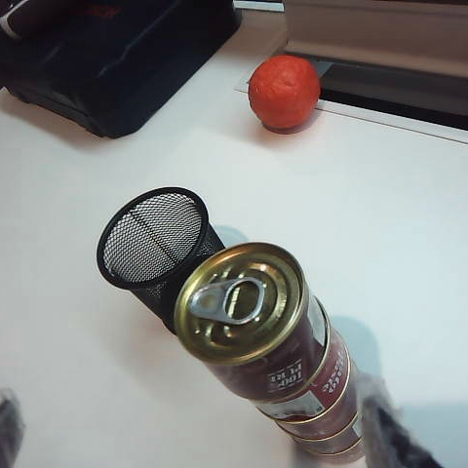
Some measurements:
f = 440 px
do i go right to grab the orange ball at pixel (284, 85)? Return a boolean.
True
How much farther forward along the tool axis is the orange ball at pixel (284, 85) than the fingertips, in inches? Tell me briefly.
Around 15.2 in forward.
